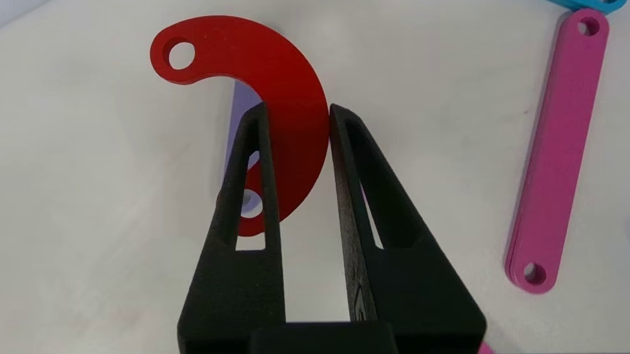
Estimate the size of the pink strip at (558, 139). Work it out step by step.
True size ≈ 12.9 cm
Edge pixels: (526, 291), (586, 9)
Size in pixels = √((586 − 526)² + (291 − 9)²) = 288 px
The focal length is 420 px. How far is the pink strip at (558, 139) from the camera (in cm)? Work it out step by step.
Depth = focal length × true size / size in pixels = 420 × 12.9 / 288 = 18.8 cm
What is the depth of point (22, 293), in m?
0.200
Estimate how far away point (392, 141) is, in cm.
19.3
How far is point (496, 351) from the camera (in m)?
0.179
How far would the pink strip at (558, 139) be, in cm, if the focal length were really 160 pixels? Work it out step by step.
Depth = focal length × true size / size in pixels = 160 × 12.9 / 288 = 7.2 cm
